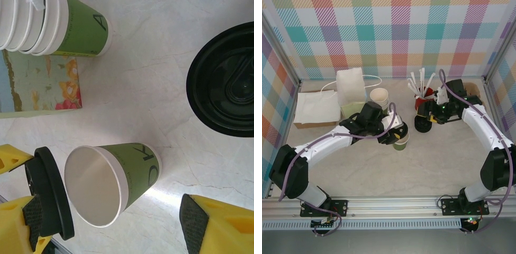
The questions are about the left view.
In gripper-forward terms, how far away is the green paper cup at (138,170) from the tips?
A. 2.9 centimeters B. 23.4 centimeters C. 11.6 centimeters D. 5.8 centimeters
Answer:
C
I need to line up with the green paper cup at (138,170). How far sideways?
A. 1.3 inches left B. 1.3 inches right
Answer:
B
